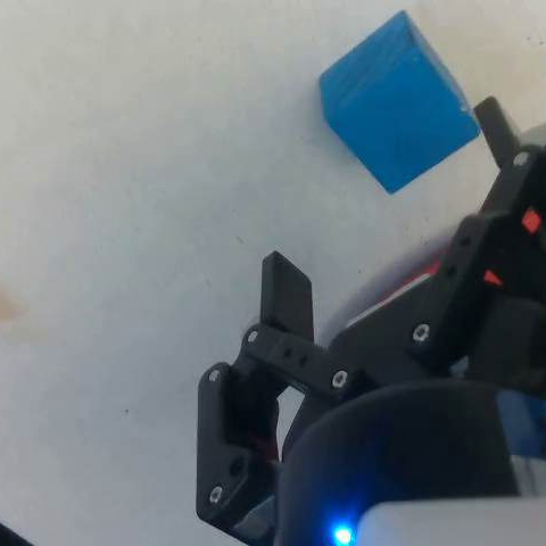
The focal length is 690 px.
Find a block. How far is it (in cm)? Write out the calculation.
Position in the image: (394, 102)
Edges: (353, 49), (436, 163)
Size in pixels = √((436 − 353)² + (163 − 49)²) = 141 px
Actual size ≈ 6.5 cm
Depth = focal length × actual size / size in pixels = 690 × 6.5 / 141 = 31.8 cm
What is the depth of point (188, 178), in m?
0.370
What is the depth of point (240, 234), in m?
0.392
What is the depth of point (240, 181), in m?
0.371
